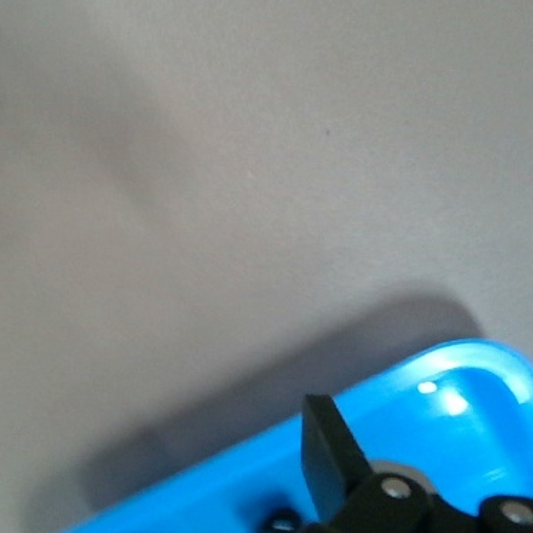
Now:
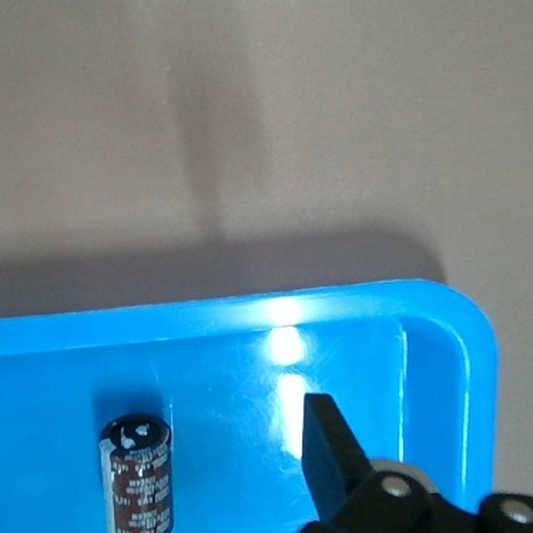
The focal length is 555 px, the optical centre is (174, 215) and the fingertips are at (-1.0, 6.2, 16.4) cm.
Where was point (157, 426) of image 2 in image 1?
[295, 519]
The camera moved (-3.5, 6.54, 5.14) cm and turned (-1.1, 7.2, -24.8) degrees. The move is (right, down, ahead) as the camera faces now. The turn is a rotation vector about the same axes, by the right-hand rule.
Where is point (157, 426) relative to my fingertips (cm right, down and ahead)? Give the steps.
Match in image 1: (295, 519)
Lens distortion: small
With the camera's turn undone = (295, 519) rotated by (1.1, -7.2, 24.8) degrees = (91, 512)
Parallax in y = 512 - 426 = 86 px
Pixels from centre = 512 - 215 = 297 px
Depth = (focal length × move down - pixels from centre × move ahead) / parallax = (555 × 6.54 - 297 × 5.14) / 86 = (3629.7 - 1526.58) / 86 = 2103.12 / 86 = 24.5 cm
Right of the camera = (x - centre x) × depth / focal length = (157 - 174) × 24.5 / 555 = -0.8 cm
Down from the camera = (y - centre y) × depth / focal length = (426 - 215) × 24.5 / 555 = 9.3 cm
Offset = (right, down, depth) - fingertips = (-0.8, 9.3, 24.5) - (-1.0, 6.2, 16.4) = (0.2, 3.1, 8.1) cm
Is that point where the fingertips would close? no
